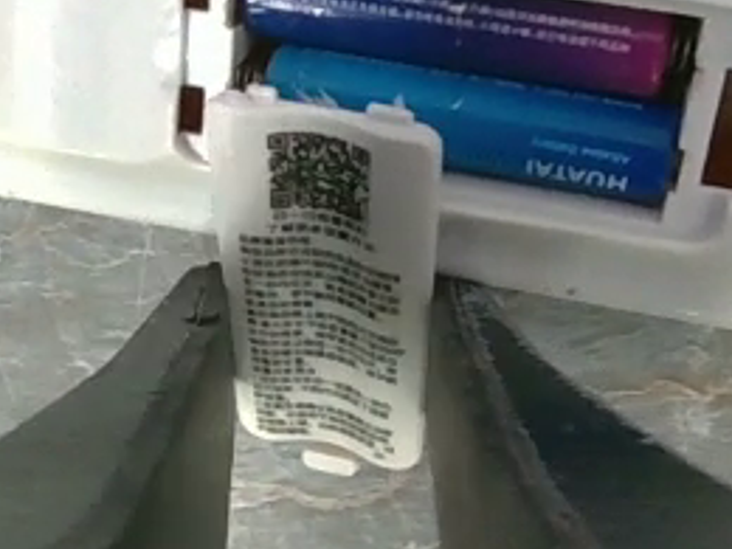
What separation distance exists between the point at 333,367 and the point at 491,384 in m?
0.04

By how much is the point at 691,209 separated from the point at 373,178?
0.105 feet

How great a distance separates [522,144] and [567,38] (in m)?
0.01

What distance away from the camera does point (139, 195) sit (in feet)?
0.44

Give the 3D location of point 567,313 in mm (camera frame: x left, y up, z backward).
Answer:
(-25, -5, -152)

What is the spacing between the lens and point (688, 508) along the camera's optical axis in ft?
0.26

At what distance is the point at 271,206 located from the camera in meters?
0.13

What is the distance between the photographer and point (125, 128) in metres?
0.13

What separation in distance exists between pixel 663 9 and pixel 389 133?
0.094ft

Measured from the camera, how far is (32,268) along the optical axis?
0.17 metres

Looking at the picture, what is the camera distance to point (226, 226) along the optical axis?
0.421 ft

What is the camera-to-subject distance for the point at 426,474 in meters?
0.17

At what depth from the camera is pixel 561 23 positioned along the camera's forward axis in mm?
117

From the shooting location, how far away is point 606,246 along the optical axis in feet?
0.41

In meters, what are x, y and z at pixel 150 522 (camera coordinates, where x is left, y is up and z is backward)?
(0.014, -0.016, -0.079)

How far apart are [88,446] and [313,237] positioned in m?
0.04

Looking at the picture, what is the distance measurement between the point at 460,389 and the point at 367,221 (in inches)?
0.99

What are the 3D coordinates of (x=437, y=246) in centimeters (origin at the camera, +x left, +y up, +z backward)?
(-0.7, 0.3, -12.6)
